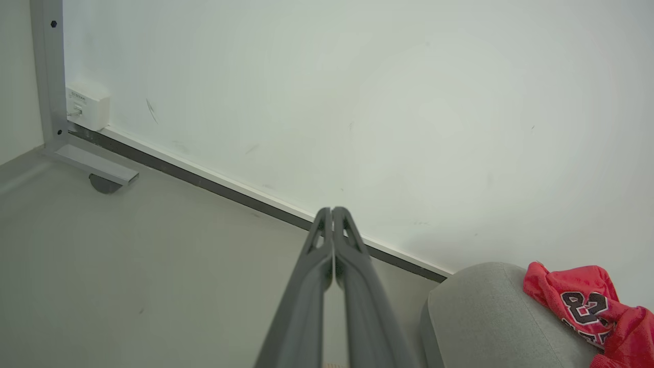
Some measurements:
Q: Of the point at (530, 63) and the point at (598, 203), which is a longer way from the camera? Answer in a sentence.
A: Of the point at (530, 63) and the point at (598, 203), the more remote from the camera is the point at (598, 203).
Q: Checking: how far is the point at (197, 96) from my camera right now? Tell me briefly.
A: The point at (197, 96) sits 599 mm from the camera.
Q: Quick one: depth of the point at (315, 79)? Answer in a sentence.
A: The point at (315, 79) has a depth from the camera of 572 mm.
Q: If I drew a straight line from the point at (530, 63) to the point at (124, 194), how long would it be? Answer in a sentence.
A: Measured in 3D, the distance from the point at (530, 63) to the point at (124, 194) is 1008 mm.
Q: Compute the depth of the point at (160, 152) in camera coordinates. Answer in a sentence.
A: From the look of it, the point at (160, 152) is 675 mm from the camera.
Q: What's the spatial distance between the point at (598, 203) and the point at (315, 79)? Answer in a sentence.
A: A straight line from the point at (598, 203) to the point at (315, 79) would be 931 mm long.
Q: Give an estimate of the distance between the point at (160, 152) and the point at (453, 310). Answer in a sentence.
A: The point at (160, 152) and the point at (453, 310) sit about 865 mm from each other.
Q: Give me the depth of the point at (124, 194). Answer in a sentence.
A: The picture puts the point at (124, 194) at a depth of 610 mm.
